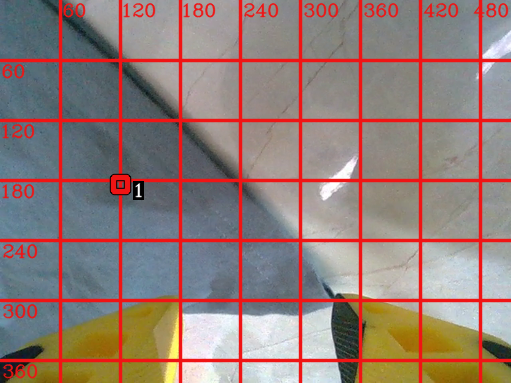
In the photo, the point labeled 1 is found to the left of the gripper.
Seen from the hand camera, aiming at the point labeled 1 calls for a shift up.
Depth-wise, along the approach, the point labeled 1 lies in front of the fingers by 3.4cm.
